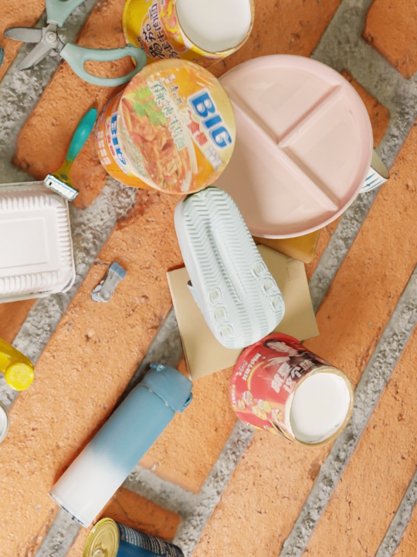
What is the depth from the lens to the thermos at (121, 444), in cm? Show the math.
Edge pixels: (180, 372), (67, 512)
True size across the line of sight ≈ 22.1 cm
Size in pixels = √((180 - 67)² + (512 - 372)²) = 180 px
Focal length ≈ 710 px
Depth = focal length · true size / size in pixels = 710 · 22.1 / 180 = 87.2 cm
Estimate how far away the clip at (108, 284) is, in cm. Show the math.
Edge pixels: (120, 265), (95, 302)
True size across the line of sight ≈ 5.5 cm
Size in pixels = √((120 - 95)² + (302 - 265)²) = 45 px
Depth = focal length · true size / size in pixels = 710 · 5.5 / 45 = 86.8 cm
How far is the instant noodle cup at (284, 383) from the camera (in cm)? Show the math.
Edge pixels: (233, 369), (351, 413)
True size across the line of sight ≈ 16.6 cm
Size in pixels = √((351 - 233)² + (413 - 369)²) = 126 px
Depth = focal length · true size / size in pixels = 710 · 16.6 / 126 = 93.5 cm
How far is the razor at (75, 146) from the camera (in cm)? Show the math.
Edge pixels: (96, 109), (47, 188)
True size across the line of sight ≈ 10.9 cm
Size in pixels = √((96 - 47)² + (188 - 109)²) = 93 px
Depth = focal length · true size / size in pixels = 710 · 10.9 / 93 = 83.2 cm
